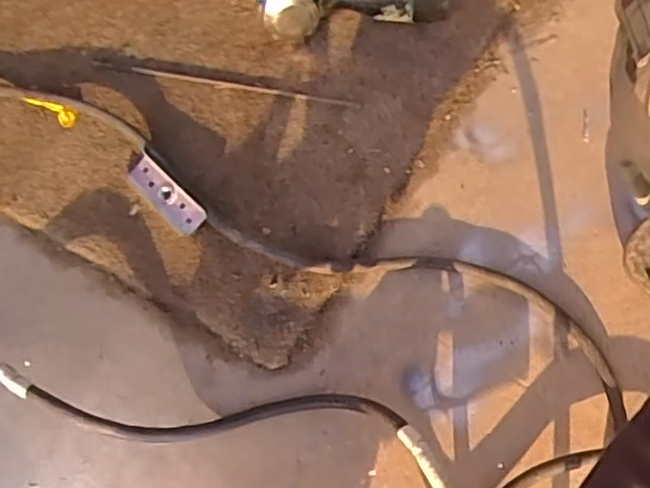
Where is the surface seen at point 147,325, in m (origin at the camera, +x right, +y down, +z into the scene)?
(-0.157, 0.072, 0.604)

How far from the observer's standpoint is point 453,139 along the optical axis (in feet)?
2.19

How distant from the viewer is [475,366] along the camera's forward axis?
0.56 metres

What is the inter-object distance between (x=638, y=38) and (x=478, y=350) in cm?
34.3

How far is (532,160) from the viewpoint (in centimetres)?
64.4

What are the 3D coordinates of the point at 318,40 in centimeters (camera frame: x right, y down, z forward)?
(-0.7, -21.9, 72.0)

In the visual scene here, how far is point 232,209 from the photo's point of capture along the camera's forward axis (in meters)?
0.64

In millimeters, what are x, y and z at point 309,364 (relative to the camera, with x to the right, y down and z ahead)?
(-13, 104, 576)

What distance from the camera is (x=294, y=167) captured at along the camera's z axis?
653 millimetres

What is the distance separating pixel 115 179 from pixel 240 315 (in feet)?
0.63

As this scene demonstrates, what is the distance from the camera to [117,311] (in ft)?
2.00

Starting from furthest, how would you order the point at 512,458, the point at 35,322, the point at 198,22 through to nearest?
the point at 198,22, the point at 35,322, the point at 512,458

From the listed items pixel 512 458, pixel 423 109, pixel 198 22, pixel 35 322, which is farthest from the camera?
pixel 198 22

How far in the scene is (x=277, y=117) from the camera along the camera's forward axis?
0.68m

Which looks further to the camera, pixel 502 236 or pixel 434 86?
pixel 434 86

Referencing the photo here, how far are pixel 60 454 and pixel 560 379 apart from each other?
1.361ft

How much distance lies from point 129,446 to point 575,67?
565mm

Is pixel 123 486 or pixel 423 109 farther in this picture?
pixel 423 109

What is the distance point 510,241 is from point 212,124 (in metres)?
0.32

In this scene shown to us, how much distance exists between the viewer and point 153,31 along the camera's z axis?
0.74 meters

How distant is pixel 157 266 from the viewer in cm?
61.7

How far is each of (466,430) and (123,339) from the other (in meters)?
0.31
